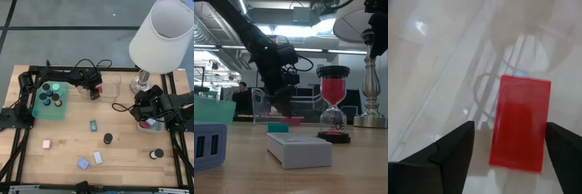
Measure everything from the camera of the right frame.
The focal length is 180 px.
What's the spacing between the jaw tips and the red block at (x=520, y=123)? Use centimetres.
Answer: 0.9
